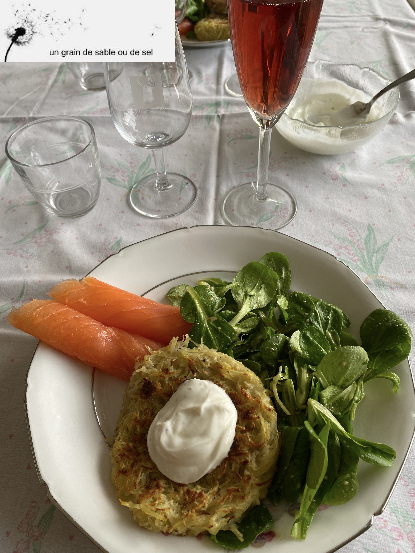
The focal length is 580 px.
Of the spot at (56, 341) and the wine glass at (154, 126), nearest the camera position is the spot at (56, 341).
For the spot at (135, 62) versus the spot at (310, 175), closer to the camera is the spot at (135, 62).
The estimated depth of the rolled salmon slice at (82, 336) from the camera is 0.336 meters.
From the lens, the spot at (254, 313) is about 0.349 meters away.
